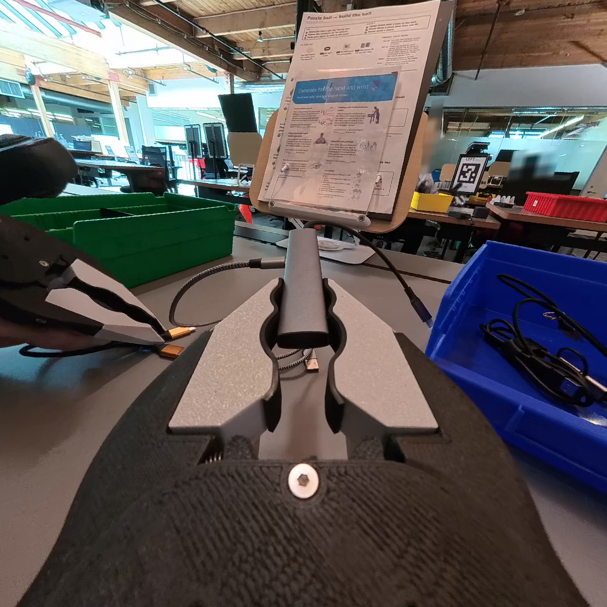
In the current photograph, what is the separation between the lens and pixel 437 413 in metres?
0.066

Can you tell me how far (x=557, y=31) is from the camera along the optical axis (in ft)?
13.823

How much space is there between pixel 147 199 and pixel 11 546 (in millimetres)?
579

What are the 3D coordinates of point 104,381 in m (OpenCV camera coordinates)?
(-0.172, 0.067, 0.221)

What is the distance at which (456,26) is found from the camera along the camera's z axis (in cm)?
444.8

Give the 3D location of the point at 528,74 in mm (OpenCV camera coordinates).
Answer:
(4387, -4455, 4960)

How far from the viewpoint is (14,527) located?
0.433ft

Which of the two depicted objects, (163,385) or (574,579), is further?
(574,579)

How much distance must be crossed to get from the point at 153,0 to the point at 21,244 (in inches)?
257.66

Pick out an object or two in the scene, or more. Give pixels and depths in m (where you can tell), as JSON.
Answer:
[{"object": "blue bin", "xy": [466, 328], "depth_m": 0.345}, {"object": "grey braided cable", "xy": [213, 270]}, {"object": "green bin", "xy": [137, 229], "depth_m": 0.347}, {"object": "orange USB-C plug", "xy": [179, 332], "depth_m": 0.281}, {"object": "document stand", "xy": [334, 131], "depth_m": 0.514}, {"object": "grey hub", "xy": [303, 296], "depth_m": 0.117}]

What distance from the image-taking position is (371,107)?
19.42 inches

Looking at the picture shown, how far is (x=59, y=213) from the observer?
424mm

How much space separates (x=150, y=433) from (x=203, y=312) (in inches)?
11.33

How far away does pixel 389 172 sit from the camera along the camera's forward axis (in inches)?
18.81

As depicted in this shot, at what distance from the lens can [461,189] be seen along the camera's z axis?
2.260 meters

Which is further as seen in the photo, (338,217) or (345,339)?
(338,217)

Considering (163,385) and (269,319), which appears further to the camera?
(269,319)

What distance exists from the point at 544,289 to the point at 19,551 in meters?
0.548
